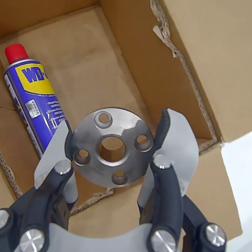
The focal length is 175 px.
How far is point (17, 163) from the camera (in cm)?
20.3
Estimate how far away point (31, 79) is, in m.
0.263
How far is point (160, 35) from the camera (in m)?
0.209
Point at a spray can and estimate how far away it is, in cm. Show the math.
Pixel: (35, 97)
Edges: (15, 105), (53, 89)
Size in pixels = sqrt((53 - 15)^2 + (105 - 89)^2) = 41 px
Physical size: about 6.3 cm
Depth = focal length * physical size / size in pixels = 175 * 6.3 / 41 = 26.9 cm
